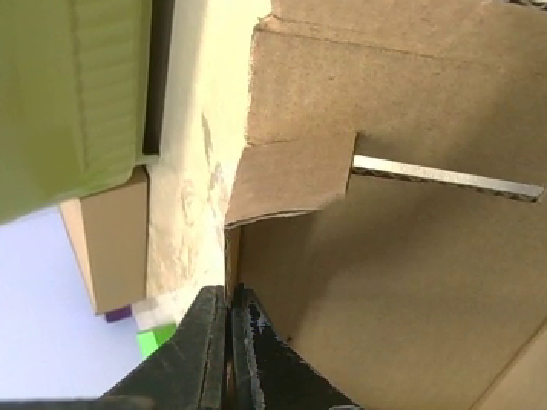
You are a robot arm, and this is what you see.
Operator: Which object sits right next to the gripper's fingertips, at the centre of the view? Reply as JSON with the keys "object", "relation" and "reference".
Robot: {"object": "cardboard flap", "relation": "next to", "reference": "gripper fingertips"}
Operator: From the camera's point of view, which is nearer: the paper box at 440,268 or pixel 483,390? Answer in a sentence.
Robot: The nearer one is the paper box at 440,268.
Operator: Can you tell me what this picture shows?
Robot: It is a close-up view of a dark gripper reaching to the edge of an open cardboard box, with a green plastic container and a smaller brown box off to the left.
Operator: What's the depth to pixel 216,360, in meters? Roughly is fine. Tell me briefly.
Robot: Estimated at 0.10 meters.
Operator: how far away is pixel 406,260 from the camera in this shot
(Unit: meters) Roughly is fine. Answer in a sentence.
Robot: I'd say 0.13 meters.
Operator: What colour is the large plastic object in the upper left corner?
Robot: It is green.
